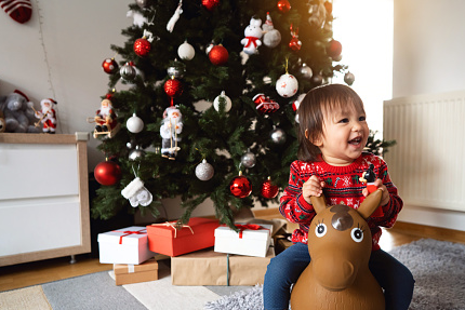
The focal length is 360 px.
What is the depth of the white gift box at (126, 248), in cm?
139.1
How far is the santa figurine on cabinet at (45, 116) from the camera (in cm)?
168.0
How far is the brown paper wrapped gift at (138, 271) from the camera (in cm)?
138.5
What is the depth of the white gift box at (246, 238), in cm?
137.7
